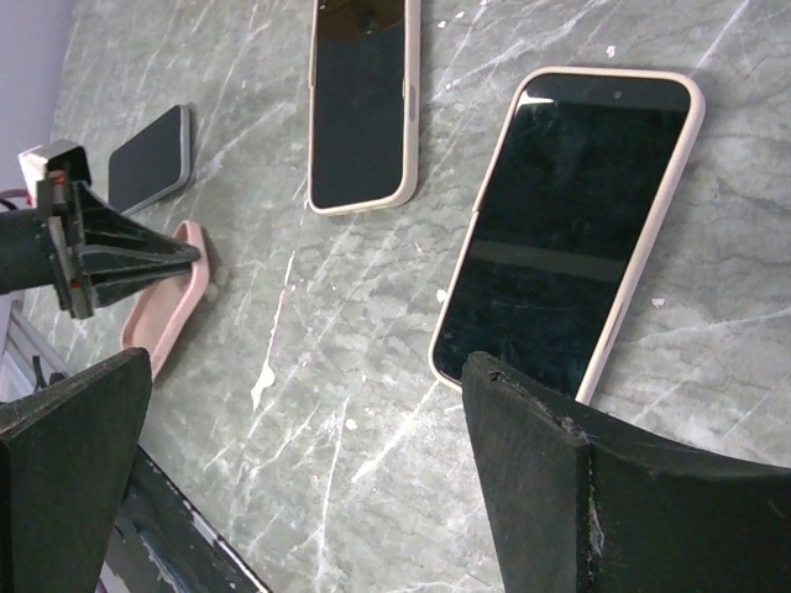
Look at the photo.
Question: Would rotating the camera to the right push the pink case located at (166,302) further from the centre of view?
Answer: yes

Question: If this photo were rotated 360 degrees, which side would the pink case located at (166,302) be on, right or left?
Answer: left

